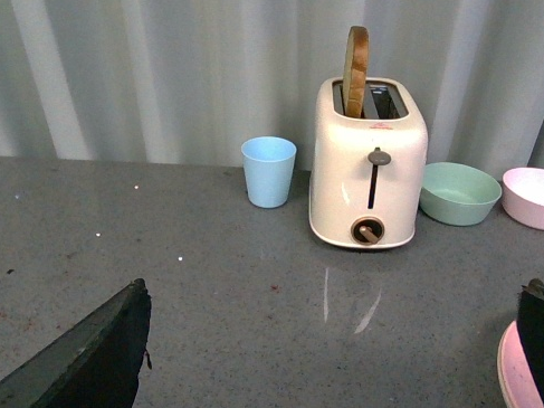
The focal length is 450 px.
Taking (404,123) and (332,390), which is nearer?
(332,390)

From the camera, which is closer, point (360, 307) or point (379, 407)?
point (379, 407)

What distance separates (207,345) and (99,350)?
0.384 metres

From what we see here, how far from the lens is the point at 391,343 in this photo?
0.443m

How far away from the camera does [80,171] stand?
2.490 ft

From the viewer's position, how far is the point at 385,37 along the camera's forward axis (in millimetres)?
668

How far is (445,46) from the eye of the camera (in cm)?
62.7

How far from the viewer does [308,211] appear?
25.75 inches

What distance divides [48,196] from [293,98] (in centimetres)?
40.9

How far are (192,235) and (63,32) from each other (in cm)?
37.0

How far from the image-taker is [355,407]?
0.383 m

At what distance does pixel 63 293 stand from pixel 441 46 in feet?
1.948

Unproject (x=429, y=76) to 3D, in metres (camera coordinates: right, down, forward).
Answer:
(0.241, -0.194, 0.667)

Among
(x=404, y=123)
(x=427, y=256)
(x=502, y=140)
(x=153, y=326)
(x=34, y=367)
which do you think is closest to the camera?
(x=34, y=367)

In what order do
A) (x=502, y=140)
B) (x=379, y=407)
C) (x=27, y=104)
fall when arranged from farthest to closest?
(x=27, y=104) > (x=502, y=140) > (x=379, y=407)

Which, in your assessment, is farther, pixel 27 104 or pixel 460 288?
pixel 27 104

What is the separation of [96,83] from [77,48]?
2.47 inches

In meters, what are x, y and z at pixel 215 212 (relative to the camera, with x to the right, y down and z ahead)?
(-0.082, 0.013, 0.650)

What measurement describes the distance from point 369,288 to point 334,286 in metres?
0.040

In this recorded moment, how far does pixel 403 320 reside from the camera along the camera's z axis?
47.0 centimetres

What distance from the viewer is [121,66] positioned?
72.3 cm

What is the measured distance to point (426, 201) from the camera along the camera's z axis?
637mm

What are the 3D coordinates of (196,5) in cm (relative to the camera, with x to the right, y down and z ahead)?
(-11.2, -29.4, 66.0)
